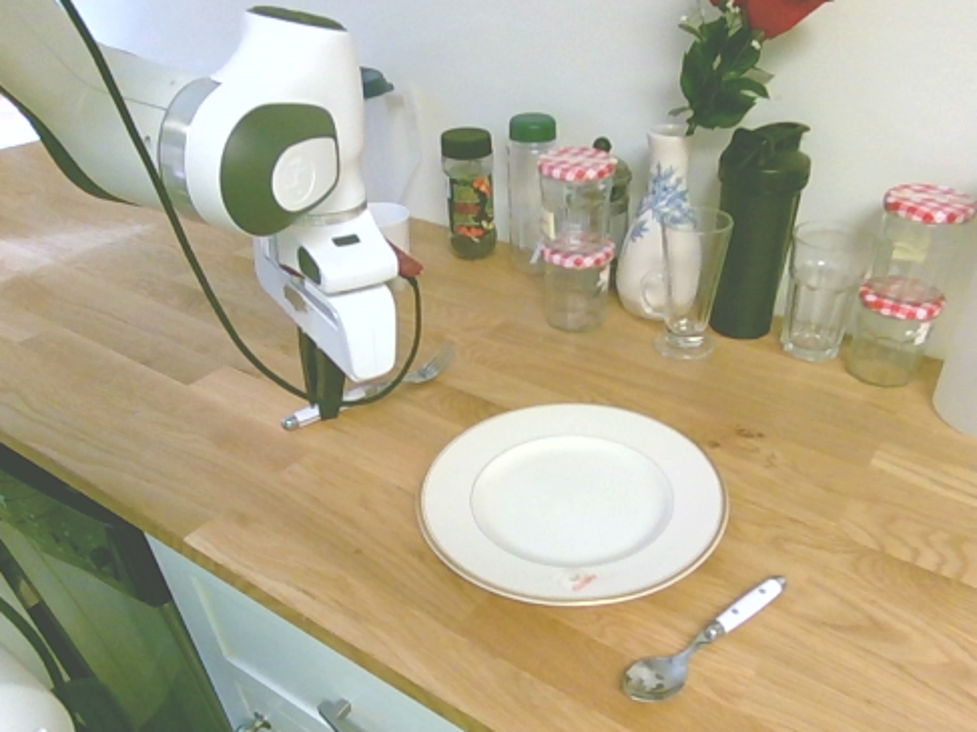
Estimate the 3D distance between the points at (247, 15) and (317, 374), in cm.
29.1
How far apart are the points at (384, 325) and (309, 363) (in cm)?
13.6
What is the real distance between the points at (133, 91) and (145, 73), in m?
0.02
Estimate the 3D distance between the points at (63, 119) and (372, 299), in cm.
22.4
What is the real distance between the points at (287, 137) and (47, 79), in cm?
13.8
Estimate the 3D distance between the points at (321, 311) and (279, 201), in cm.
14.7
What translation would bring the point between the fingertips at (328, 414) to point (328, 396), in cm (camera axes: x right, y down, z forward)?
0.8, -1.5, -3.0
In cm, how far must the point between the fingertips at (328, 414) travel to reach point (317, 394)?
3.5
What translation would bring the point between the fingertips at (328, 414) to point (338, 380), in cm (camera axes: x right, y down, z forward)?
2.0, -2.9, -3.7
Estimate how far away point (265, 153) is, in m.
0.49
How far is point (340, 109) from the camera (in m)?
0.57
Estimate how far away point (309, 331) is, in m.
0.69
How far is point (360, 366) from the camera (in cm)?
63.6
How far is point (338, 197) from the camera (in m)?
0.60
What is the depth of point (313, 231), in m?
0.61
